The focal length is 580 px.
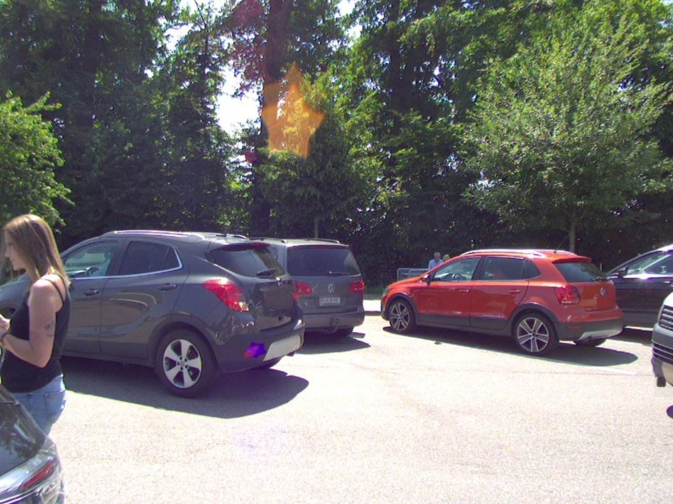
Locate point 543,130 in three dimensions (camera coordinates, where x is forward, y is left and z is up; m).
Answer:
(17.68, -5.81, 3.34)

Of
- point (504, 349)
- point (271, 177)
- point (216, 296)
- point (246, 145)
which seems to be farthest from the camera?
point (246, 145)

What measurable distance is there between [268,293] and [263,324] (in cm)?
35

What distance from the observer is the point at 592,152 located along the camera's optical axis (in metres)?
17.2

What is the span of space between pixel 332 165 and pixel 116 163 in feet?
41.7

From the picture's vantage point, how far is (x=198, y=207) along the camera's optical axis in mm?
28781

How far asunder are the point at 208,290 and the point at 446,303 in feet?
17.4

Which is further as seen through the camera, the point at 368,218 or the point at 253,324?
the point at 368,218

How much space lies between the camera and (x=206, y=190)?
27252mm

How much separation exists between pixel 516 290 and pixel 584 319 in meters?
0.98

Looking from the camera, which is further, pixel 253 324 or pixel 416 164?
pixel 416 164

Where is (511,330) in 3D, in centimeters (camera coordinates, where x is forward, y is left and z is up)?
(910, -254, -111)

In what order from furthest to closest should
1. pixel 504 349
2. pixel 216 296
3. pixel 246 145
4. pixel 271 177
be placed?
pixel 246 145 → pixel 271 177 → pixel 504 349 → pixel 216 296

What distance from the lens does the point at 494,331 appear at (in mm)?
9296

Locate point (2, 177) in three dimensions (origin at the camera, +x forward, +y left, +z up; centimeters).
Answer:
(1675, 1033, 221)

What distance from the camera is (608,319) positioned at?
8.75 meters

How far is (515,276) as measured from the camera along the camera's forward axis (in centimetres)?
927

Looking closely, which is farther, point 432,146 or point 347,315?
point 432,146

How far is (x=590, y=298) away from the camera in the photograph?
8.68m

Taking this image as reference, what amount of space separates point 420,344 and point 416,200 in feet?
55.0

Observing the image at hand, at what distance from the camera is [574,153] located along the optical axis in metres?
17.8

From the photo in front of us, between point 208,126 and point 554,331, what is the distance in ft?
67.9

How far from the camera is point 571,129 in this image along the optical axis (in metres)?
18.9
